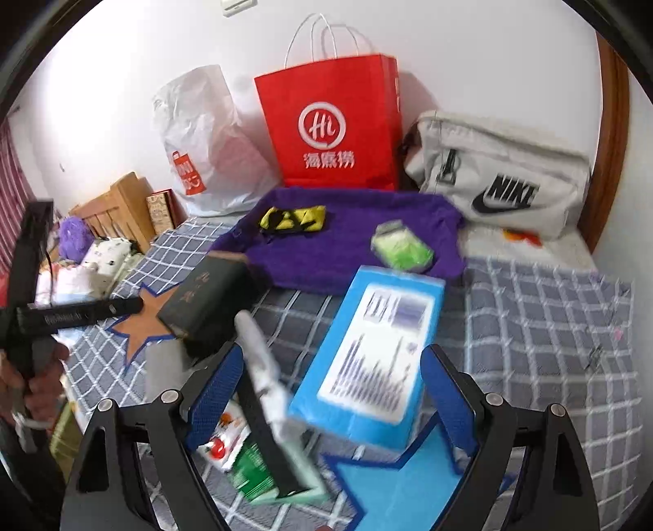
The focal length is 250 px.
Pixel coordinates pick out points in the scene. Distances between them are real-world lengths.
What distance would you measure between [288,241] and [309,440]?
293mm

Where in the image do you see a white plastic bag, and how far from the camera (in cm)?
(203, 143), 36.2 cm

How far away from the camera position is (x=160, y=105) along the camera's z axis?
309 millimetres

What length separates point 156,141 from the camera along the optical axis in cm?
60.4

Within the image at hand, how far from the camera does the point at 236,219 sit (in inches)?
19.10

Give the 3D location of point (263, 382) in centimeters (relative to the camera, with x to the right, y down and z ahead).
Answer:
(-5.7, 8.7, 19.1)

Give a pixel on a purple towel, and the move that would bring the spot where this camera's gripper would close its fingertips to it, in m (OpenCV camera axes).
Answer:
[352, 253], offset (0.027, -0.070, 0.224)

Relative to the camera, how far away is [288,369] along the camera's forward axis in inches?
9.74

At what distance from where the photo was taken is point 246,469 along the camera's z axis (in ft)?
0.510

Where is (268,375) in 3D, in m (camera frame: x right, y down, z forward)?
(-0.053, 0.081, 0.193)

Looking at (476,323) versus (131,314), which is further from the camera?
(476,323)

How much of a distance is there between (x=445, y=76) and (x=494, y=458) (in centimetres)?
53.5

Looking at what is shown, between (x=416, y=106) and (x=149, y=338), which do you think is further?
(x=416, y=106)

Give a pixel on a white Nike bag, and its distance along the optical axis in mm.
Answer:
[498, 180], 304 mm

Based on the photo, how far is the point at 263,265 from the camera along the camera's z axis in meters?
0.316

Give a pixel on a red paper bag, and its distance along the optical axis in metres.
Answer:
(331, 126), 0.361 metres

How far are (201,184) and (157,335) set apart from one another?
0.298 metres

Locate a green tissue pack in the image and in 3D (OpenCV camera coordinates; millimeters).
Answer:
(402,244), at (92, -43, 316)

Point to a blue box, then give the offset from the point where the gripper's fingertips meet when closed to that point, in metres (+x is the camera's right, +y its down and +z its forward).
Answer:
[372,359], offset (0.030, 0.025, 0.054)

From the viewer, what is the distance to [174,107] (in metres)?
0.312

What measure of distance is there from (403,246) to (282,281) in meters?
0.161

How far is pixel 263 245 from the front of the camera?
0.402m

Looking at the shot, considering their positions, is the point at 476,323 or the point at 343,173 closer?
the point at 476,323
